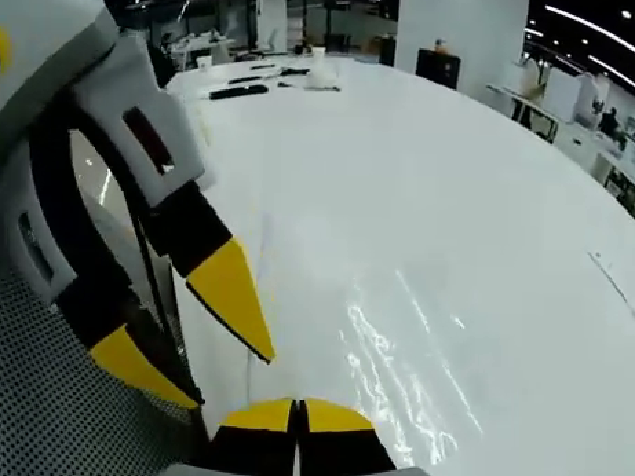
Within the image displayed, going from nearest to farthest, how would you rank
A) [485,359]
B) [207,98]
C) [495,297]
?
[485,359], [495,297], [207,98]

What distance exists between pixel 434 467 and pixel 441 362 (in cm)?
8.6

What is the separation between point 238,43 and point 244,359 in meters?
5.809

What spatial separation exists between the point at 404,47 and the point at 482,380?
3.094 metres

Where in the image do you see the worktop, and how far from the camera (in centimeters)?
(473,194), 40.2 centimeters

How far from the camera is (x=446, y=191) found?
1.302 feet

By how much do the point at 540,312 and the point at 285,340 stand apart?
27.4 centimetres

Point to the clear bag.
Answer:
[404, 345]

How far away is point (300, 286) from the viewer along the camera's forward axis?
25.3 cm

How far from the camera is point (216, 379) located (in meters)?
0.182

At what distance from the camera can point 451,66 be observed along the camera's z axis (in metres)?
1.893

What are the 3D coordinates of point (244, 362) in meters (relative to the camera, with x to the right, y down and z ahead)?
(-0.053, 0.092, 0.195)

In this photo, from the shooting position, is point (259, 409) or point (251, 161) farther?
point (251, 161)

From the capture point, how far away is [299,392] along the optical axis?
182 mm

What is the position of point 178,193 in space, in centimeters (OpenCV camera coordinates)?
(-4.3, -1.5, 8.3)

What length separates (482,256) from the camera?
11.84 inches

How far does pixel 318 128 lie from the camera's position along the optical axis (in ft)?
1.745

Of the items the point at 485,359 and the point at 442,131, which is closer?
the point at 485,359

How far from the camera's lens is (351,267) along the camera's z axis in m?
0.275
